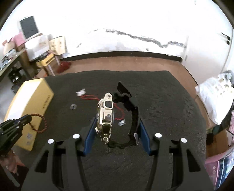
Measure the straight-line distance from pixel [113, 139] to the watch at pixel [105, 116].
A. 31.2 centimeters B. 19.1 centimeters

B

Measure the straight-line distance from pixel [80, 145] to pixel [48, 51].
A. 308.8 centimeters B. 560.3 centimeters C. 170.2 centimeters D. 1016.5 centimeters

C

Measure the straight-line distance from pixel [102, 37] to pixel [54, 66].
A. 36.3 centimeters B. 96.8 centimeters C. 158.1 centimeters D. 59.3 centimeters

B

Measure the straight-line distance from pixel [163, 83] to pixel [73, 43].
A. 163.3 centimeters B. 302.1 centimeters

A

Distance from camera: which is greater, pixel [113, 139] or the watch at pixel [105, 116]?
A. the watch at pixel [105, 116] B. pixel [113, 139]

B

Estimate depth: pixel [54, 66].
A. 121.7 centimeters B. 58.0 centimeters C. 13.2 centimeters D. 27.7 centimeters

A

